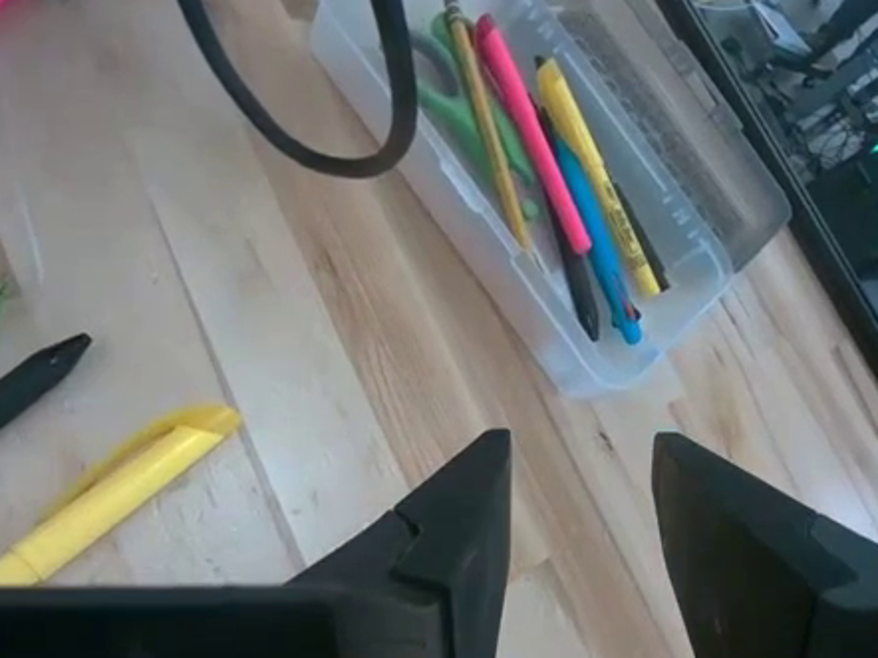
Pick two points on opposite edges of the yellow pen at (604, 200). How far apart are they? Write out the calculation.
True size ≈ 14.1 cm
Edges: (539, 58), (649, 296)
Apparent size = √((649 − 539)² + (296 − 58)²) = 262 px
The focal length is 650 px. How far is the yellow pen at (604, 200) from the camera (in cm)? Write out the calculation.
Distance from the camera = focal length × true size ÷ apparent size = 650 × 14.1 ÷ 262 = 35.0 cm
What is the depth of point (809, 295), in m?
0.488
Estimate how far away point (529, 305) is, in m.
0.270
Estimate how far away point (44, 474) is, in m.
0.169
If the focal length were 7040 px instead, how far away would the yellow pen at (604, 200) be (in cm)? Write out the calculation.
Distance from the camera = focal length × true size ÷ apparent size = 7040 × 14.1 ÷ 262 = 378.9 cm
